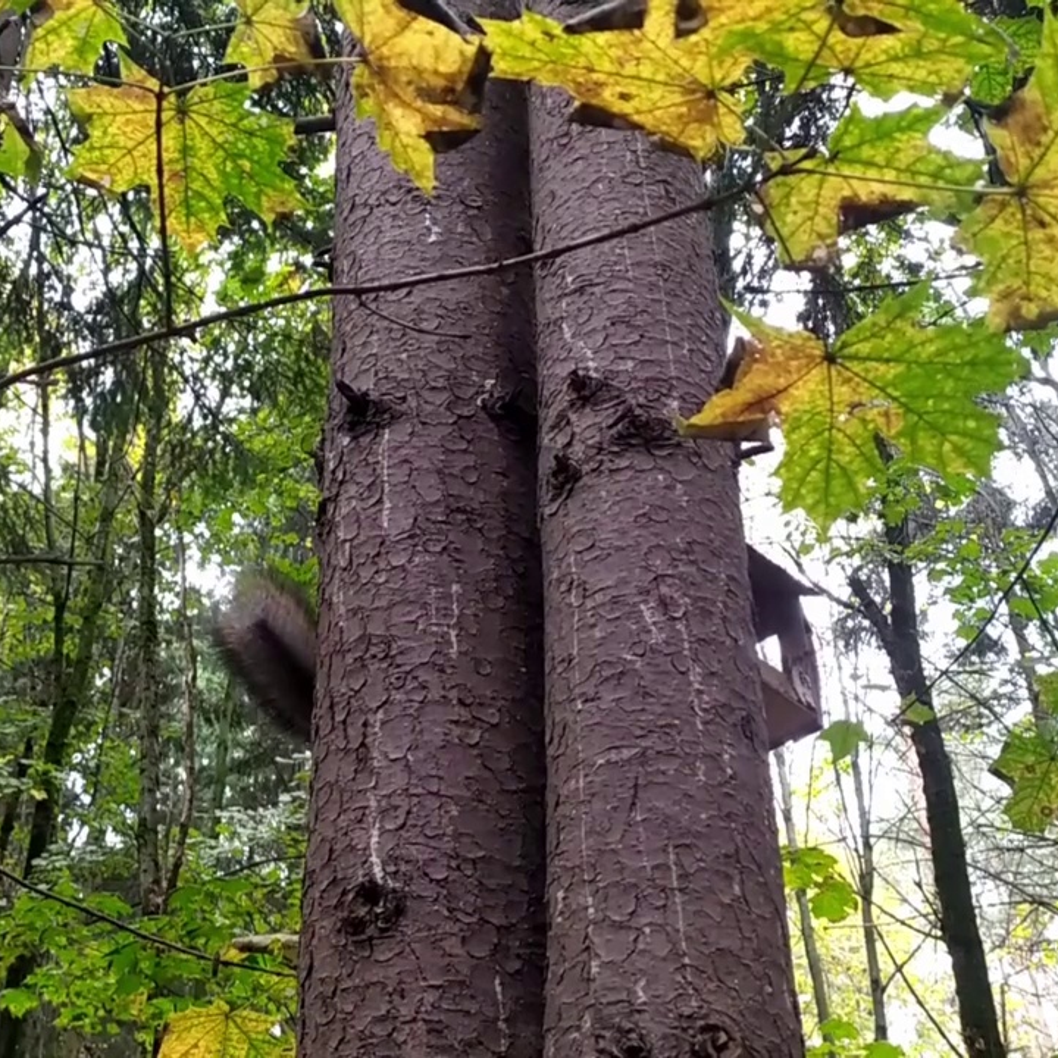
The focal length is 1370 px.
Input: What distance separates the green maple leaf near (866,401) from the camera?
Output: 58.7 centimetres
